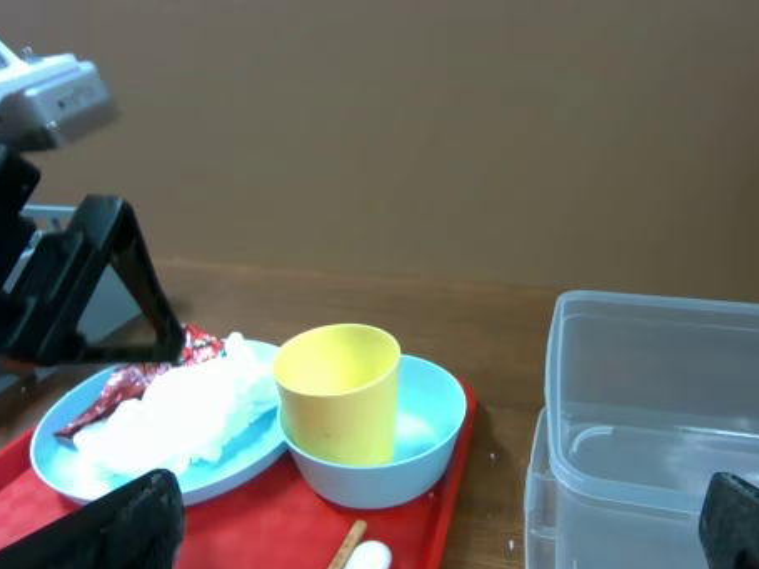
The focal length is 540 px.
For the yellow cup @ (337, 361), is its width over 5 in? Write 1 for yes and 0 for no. 0
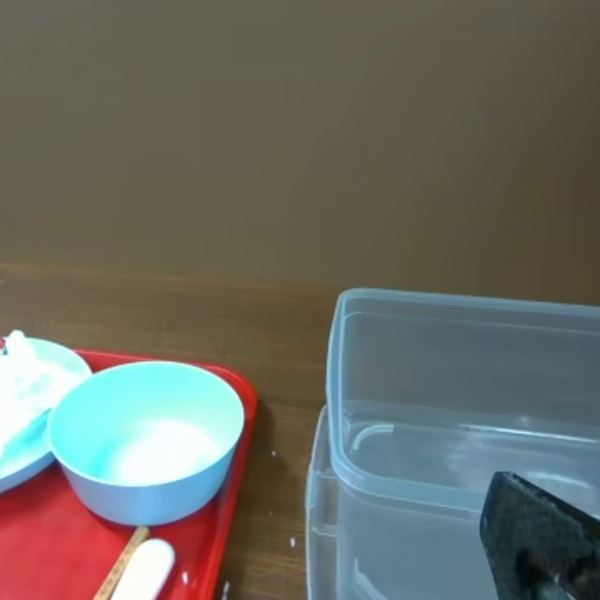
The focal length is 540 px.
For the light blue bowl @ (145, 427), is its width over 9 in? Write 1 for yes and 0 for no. 0
